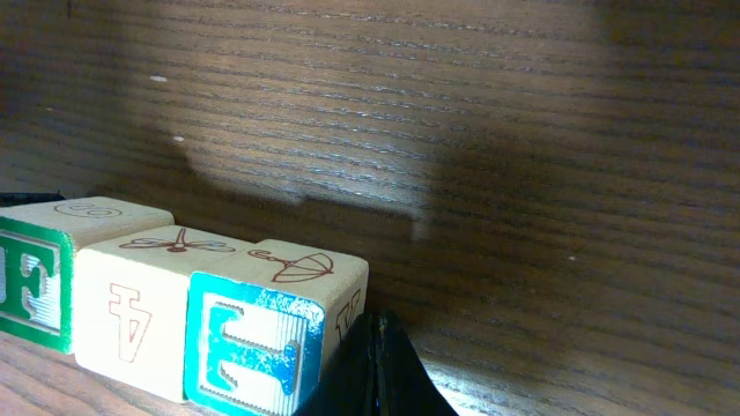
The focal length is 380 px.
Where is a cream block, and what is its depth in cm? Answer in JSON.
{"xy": [134, 267], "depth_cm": 7.8}
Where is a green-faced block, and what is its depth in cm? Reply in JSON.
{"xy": [50, 229], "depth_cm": 8.4}
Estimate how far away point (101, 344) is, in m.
0.083
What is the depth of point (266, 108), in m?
0.098
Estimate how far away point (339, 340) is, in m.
0.079
